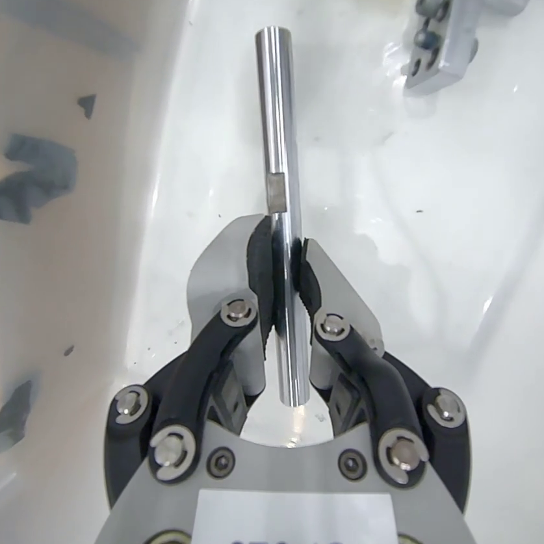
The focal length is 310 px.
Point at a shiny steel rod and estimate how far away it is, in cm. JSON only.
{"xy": [277, 111], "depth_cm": 11.1}
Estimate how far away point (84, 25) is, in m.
0.098
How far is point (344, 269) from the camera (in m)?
0.146
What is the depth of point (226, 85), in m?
0.138
